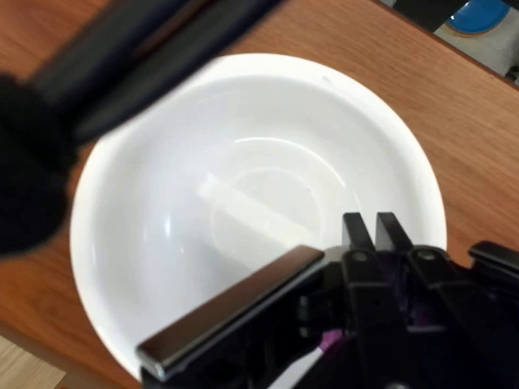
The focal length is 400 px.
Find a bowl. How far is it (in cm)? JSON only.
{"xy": [271, 149], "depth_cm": 27.4}
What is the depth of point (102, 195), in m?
0.225
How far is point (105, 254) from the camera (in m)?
0.233
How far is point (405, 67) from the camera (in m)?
0.273
